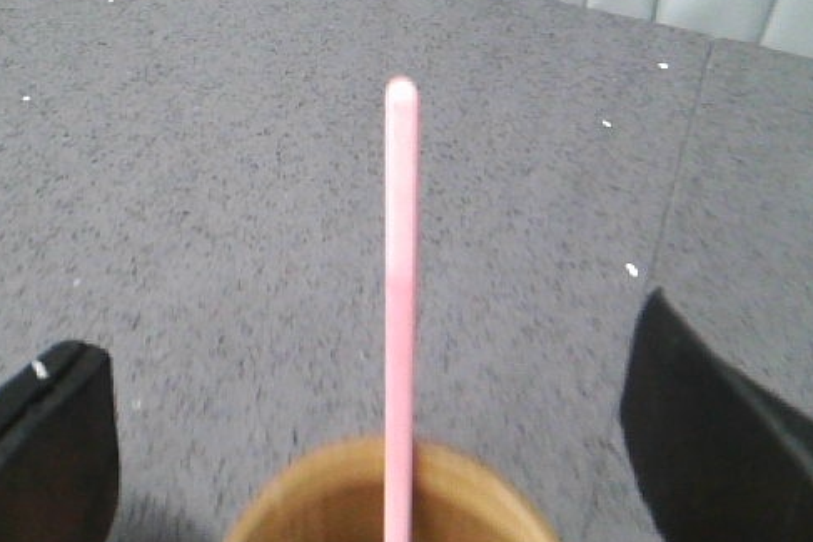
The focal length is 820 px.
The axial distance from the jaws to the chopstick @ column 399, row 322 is 0.07 m.
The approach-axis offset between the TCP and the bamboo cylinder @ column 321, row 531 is 0.07 m.
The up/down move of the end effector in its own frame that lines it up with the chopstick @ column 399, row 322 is 0.03 m down.
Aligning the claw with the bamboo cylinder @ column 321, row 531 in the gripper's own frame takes 0.01 m left and 0.09 m down.
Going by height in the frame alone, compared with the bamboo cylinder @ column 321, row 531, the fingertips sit higher.
